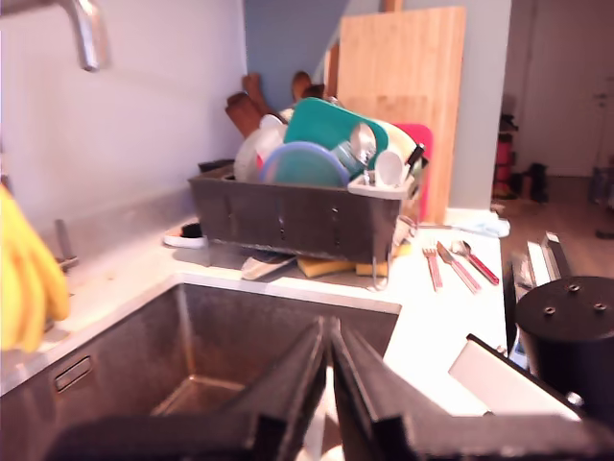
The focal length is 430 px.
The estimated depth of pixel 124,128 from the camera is 77.1 cm.
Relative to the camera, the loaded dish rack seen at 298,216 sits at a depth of 65.0 cm.
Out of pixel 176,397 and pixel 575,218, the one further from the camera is pixel 575,218.
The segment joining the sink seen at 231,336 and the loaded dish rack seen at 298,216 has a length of 26.0 cm.
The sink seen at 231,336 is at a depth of 75.6 cm.
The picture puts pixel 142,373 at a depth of 69.5 cm.
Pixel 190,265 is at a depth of 78.7 cm.
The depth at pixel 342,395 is 10.5 cm.
